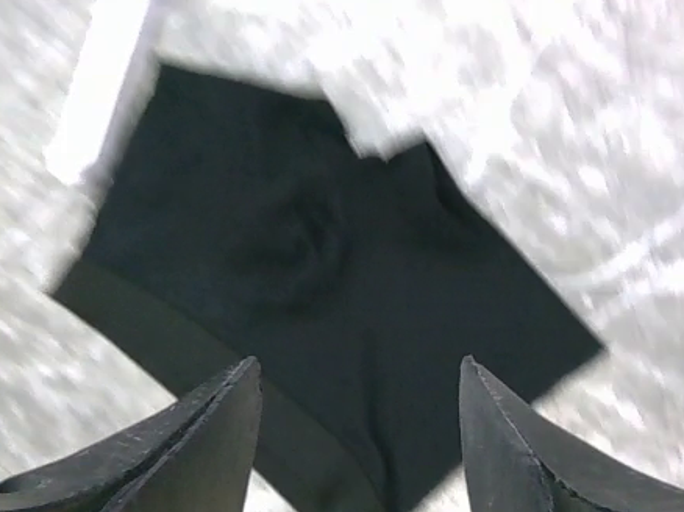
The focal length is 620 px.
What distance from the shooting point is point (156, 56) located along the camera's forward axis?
1.667ft

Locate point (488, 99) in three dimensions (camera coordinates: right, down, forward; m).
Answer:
(0.096, -0.102, 0.405)

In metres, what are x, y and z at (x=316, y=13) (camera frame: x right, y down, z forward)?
(-0.018, -0.177, 0.463)

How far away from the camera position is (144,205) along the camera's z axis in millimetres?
482

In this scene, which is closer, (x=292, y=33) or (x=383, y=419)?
(x=383, y=419)

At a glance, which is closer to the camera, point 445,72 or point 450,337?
point 450,337

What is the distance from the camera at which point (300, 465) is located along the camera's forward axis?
0.40m

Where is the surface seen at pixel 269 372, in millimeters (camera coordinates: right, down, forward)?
(-49, 80, 417)

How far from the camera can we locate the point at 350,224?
417 millimetres

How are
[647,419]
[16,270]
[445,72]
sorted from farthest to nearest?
[16,270] > [445,72] > [647,419]

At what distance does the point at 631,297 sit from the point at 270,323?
9.14 inches

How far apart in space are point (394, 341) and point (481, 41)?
0.683 ft

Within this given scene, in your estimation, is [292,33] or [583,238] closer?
[583,238]

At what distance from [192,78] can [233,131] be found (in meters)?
0.06

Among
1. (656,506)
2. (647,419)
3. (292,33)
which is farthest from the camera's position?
(292,33)

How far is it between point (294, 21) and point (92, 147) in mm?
181

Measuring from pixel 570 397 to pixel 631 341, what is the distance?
0.158 feet

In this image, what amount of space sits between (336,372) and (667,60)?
28.4 centimetres

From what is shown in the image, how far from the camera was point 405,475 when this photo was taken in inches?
14.70

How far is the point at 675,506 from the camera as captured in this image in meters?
0.06

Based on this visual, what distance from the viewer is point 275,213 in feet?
1.44

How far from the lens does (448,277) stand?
38.8cm

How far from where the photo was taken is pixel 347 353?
15.80 inches
